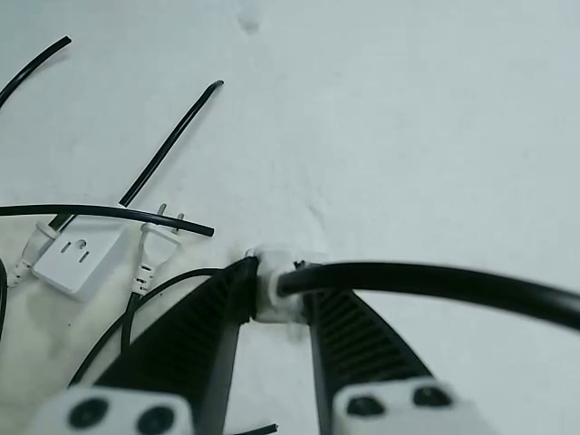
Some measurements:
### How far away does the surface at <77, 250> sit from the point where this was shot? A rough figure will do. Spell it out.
Twenty-two centimetres

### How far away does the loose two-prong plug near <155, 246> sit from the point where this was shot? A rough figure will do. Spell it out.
Twenty-two centimetres

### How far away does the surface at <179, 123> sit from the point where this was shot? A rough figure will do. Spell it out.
Twenty-seven centimetres

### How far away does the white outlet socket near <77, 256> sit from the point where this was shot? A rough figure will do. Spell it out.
Twenty-one centimetres

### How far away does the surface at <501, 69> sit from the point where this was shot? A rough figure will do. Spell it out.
Thirty-one centimetres

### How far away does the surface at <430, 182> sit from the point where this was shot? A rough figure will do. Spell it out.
Twenty-six centimetres

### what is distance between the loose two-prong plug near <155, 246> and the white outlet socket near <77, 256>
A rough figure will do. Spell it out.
Four centimetres

